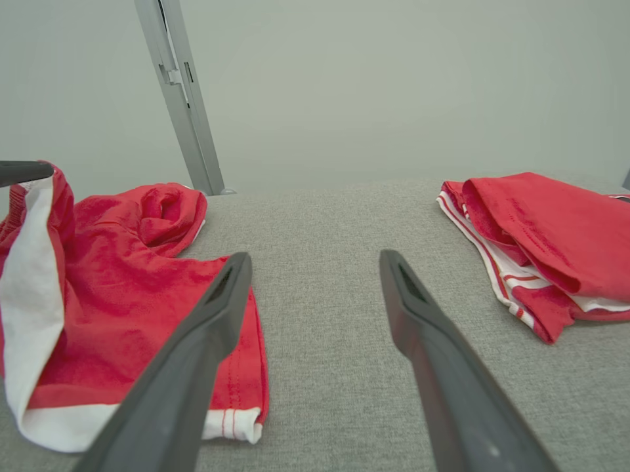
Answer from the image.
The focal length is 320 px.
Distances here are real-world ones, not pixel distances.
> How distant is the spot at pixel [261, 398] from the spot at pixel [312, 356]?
4.0 cm
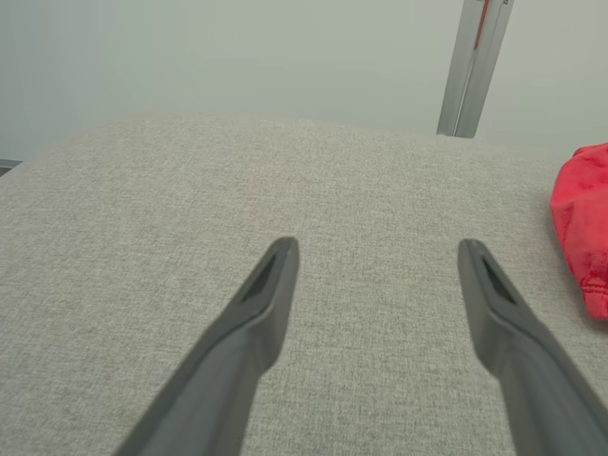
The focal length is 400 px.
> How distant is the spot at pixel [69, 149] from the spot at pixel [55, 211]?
10.8 cm
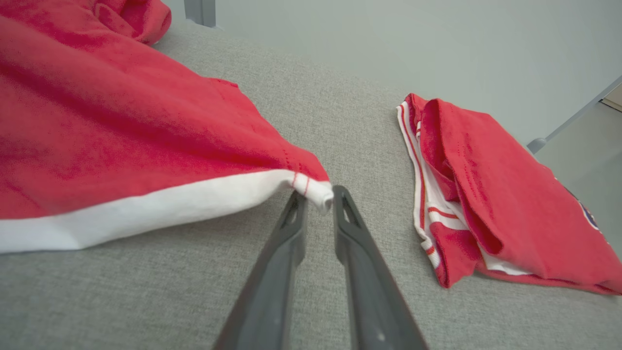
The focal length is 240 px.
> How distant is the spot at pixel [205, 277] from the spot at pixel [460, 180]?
17.0 cm
